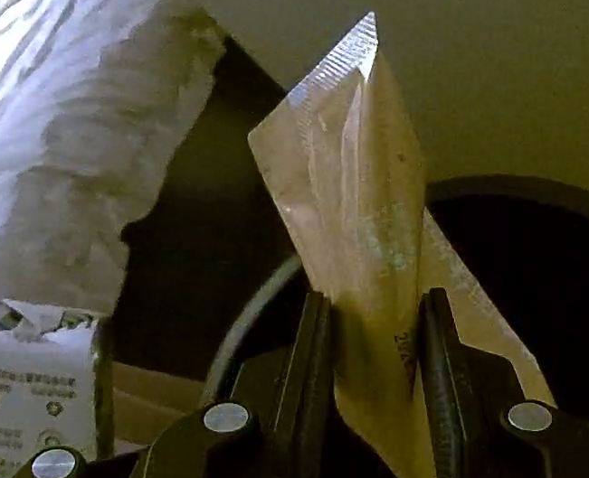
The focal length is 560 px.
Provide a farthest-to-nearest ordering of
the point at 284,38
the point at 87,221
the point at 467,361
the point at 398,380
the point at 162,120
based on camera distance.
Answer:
the point at 162,120 → the point at 87,221 → the point at 284,38 → the point at 398,380 → the point at 467,361

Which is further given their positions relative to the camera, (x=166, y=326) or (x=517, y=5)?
(x=166, y=326)

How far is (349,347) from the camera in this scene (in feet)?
0.400

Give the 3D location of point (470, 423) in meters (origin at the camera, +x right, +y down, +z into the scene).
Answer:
(0.026, 0.029, 0.080)

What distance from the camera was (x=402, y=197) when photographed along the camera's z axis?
0.386 feet

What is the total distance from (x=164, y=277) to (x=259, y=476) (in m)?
0.754

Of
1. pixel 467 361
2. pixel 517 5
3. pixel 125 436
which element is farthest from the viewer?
pixel 517 5

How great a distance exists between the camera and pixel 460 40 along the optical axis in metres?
0.538

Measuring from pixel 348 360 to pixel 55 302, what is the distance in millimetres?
626

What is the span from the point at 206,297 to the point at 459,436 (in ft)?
2.648

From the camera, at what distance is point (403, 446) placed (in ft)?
0.402

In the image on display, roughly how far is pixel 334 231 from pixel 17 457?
146 mm

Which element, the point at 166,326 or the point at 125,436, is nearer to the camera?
the point at 125,436

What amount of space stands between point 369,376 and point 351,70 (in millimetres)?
69

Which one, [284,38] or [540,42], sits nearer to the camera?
[540,42]

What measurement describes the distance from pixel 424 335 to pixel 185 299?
2.458ft

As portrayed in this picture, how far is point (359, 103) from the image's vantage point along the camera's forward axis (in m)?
0.118

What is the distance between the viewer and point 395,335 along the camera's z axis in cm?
11.4

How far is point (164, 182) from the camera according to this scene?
2.743 feet

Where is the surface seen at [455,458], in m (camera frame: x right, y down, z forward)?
(0.022, 0.033, 0.075)

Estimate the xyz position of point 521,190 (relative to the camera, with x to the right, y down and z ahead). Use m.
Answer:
(0.110, -0.023, 0.256)

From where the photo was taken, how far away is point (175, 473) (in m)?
0.070

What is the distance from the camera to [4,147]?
80.0cm
